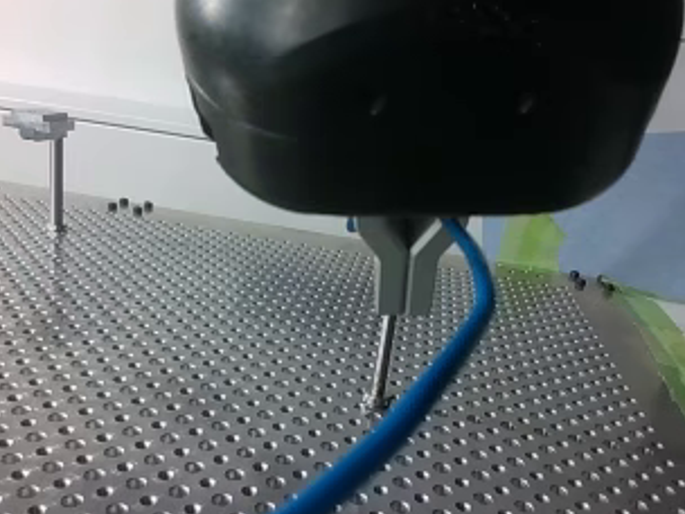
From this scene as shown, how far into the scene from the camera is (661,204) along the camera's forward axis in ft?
3.393

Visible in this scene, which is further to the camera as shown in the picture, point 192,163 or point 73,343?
point 192,163

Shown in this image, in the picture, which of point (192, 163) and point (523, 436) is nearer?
point (523, 436)

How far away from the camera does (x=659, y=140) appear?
1.154 m

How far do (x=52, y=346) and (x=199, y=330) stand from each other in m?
0.096

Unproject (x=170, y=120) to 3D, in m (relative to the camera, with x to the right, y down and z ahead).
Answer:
(-0.322, -0.254, 1.293)

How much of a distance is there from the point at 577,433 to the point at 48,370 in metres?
0.315

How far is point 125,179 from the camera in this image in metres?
1.296

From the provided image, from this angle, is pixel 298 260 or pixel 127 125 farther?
pixel 127 125

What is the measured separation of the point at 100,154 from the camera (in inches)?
50.79

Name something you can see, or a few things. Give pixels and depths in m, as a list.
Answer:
- clip-topped post [57, 181]: 0.666 m
- thin post [384, 355]: 0.402 m

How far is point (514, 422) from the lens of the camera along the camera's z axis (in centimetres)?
41.3

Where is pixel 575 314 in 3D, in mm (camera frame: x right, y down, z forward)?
(216, 53, 632)

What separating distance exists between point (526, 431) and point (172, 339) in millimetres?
238

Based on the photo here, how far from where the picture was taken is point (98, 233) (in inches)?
26.85

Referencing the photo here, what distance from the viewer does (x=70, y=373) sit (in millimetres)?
402

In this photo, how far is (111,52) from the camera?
1.493 m

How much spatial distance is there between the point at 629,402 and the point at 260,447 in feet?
0.876
